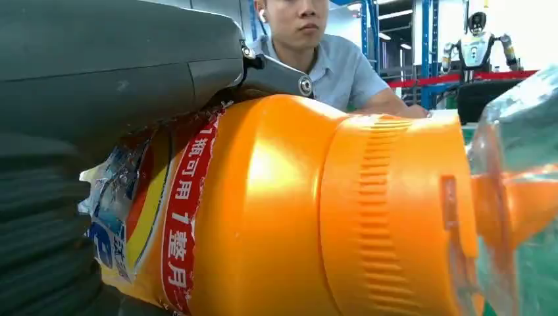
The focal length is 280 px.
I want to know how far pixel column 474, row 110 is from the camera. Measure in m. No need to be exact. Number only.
0.69
